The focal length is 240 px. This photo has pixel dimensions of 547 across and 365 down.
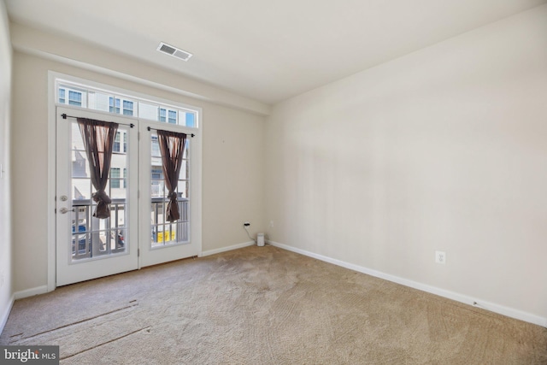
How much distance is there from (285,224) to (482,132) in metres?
3.13

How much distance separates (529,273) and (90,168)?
478cm

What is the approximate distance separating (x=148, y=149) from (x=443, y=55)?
3.90 m

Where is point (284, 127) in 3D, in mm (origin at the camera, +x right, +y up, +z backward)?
(205, 1050, -4543)

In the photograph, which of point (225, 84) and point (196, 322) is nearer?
point (196, 322)

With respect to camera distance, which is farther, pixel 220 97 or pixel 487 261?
pixel 220 97

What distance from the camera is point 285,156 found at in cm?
452

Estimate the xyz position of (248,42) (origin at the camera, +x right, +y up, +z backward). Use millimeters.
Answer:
(-286, 1593, -2689)

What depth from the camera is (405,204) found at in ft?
9.64

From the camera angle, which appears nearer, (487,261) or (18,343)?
(18,343)

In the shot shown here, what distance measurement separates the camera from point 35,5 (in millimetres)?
2148

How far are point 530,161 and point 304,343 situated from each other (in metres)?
2.57

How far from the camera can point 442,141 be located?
265 cm

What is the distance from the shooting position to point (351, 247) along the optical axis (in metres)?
3.48

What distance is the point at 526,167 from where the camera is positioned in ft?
7.15

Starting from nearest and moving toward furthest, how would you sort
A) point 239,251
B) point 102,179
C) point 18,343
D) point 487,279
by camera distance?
1. point 18,343
2. point 487,279
3. point 102,179
4. point 239,251

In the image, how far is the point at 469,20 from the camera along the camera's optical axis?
91.1 inches

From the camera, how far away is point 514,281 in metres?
2.24

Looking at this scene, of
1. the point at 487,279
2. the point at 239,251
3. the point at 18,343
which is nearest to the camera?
the point at 18,343

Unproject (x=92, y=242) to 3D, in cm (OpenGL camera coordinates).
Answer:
(-230, -76, -301)

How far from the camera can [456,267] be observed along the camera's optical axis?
100 inches

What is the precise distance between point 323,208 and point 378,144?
130cm

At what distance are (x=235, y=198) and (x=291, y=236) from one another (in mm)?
1269
